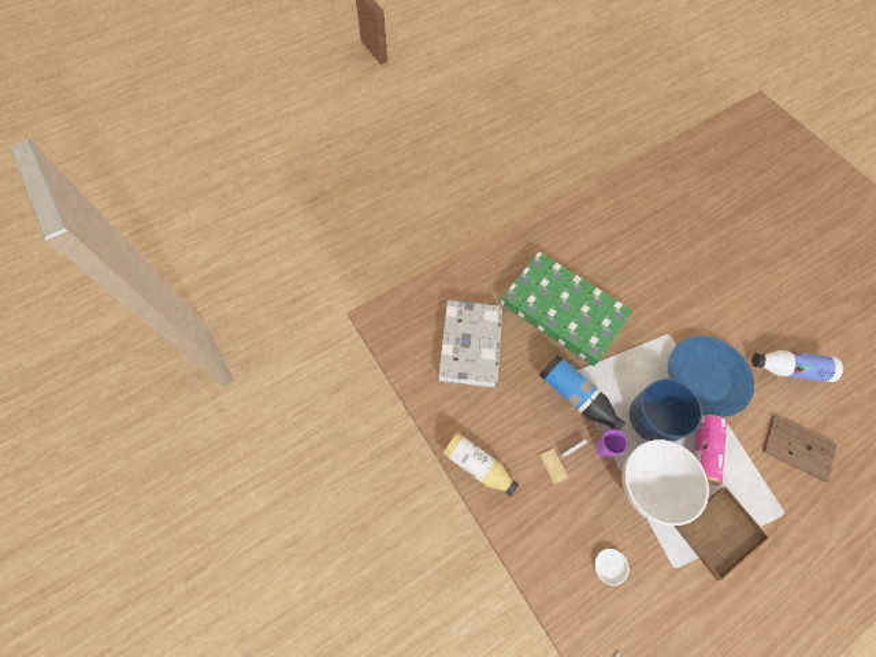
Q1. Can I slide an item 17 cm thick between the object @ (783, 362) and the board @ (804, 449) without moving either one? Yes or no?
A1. No.

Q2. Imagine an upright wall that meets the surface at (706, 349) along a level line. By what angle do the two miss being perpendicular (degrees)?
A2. 23 deg.

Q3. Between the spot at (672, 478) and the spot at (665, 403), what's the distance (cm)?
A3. 16 cm.

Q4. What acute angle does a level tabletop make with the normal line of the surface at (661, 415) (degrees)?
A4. 90 deg.

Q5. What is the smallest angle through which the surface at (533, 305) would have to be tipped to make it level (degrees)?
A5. 1 deg.

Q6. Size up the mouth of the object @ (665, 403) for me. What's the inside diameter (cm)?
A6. 11 cm.

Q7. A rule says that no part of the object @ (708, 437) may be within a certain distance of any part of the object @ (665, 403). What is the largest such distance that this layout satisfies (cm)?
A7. 2 cm.

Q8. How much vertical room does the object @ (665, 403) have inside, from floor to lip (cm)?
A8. 7 cm.

